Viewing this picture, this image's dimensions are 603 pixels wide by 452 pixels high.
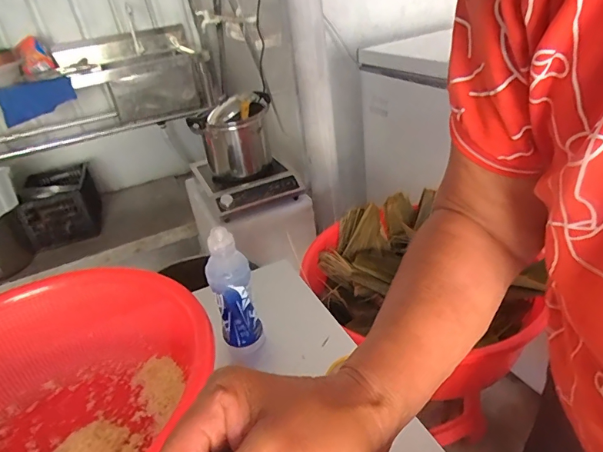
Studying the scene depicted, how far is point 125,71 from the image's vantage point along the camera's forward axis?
225.4 cm

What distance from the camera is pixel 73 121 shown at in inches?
88.17

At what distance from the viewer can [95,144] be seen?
250.1cm

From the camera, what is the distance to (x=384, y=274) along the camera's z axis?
3.379ft

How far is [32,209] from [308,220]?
1346 millimetres

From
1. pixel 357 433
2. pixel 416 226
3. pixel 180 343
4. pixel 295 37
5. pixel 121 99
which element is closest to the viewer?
pixel 357 433

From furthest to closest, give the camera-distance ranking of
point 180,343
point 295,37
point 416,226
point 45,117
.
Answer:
point 45,117 > point 295,37 > point 416,226 > point 180,343

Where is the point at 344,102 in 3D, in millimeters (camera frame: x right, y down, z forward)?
(158, -455, 1588)

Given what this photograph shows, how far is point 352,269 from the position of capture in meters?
1.036

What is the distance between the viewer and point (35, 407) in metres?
0.670

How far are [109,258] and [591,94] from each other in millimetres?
1869

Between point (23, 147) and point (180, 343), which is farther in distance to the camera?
point (23, 147)

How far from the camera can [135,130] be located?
2.129 meters

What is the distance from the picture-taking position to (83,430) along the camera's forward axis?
61.2cm

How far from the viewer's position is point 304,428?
0.594ft

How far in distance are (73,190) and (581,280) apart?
2256 mm

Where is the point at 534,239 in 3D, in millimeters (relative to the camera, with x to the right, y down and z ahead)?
(171, 10, 317)

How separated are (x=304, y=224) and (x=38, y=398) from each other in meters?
0.961

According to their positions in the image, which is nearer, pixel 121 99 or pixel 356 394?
pixel 356 394

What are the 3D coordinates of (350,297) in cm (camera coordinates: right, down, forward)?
(11.2, 16.2, 98.4)

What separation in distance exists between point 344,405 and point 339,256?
2.838 ft

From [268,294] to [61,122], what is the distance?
1.874 m

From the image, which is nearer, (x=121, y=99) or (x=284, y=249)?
(x=284, y=249)
